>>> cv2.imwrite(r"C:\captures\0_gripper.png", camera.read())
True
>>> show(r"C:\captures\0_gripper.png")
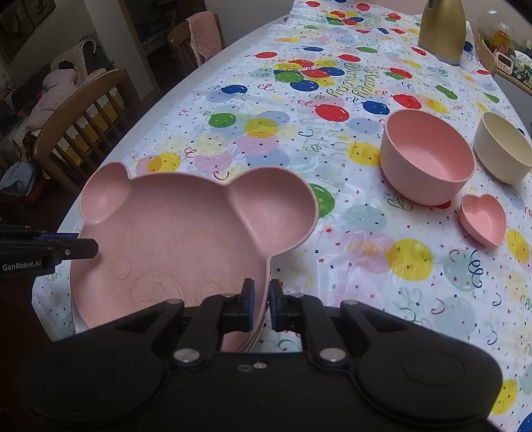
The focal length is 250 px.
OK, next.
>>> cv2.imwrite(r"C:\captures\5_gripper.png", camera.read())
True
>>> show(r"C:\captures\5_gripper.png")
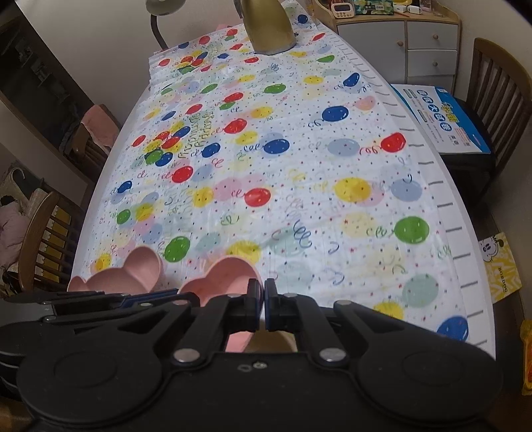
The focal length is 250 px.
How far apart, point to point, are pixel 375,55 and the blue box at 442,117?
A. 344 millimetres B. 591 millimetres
A
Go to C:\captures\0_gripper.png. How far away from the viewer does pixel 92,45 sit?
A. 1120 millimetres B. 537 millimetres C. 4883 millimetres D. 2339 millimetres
A
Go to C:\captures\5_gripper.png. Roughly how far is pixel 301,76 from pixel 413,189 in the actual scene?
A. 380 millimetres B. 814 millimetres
A
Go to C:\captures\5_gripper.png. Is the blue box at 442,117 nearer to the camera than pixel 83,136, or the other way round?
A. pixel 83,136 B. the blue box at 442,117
B
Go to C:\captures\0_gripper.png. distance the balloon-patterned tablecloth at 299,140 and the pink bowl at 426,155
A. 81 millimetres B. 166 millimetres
B
